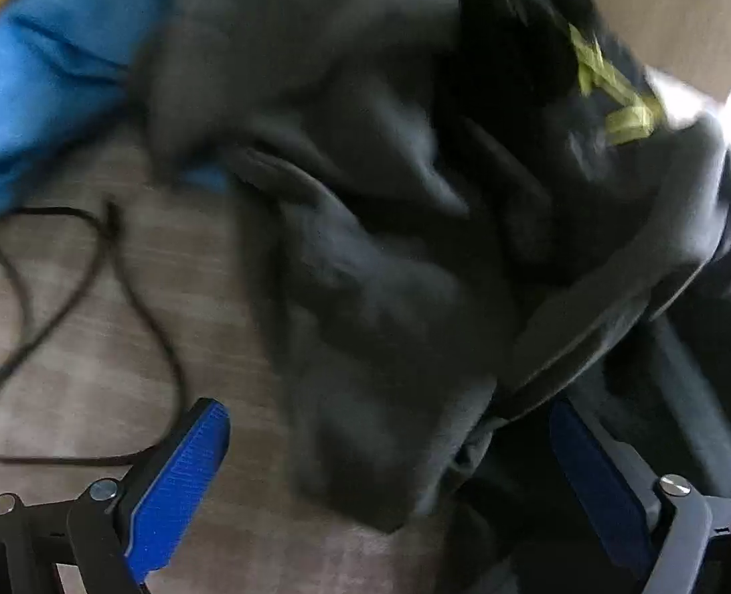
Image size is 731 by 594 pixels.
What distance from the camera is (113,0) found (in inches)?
6.00

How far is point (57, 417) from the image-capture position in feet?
0.45

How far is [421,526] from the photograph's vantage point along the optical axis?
0.431 ft

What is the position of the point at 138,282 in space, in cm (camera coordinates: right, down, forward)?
(-10.0, -0.5, 16.3)

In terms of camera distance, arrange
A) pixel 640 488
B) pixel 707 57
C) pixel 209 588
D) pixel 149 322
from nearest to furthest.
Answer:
1. pixel 640 488
2. pixel 209 588
3. pixel 149 322
4. pixel 707 57

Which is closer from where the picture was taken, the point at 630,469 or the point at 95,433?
the point at 630,469

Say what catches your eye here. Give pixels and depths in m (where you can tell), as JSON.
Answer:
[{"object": "thin black cable", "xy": [60, 311]}, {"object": "blue garment", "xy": [60, 29]}, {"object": "grey garment", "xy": [368, 257]}, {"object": "pale checked cloth", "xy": [82, 364], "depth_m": 0.147}]

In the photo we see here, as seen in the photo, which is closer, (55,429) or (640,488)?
(640,488)

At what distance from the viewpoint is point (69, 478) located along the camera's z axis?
12.7cm

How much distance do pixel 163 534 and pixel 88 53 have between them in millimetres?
222

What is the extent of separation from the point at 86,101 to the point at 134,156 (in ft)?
0.15

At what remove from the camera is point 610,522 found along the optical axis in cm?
6.7

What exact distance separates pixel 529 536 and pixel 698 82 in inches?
16.66

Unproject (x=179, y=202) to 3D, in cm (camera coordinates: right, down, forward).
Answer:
(-9.0, -4.4, 18.0)

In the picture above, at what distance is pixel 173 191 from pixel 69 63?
0.331ft

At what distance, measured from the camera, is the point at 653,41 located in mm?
250

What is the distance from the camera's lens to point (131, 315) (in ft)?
0.52

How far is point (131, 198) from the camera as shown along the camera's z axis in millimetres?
180
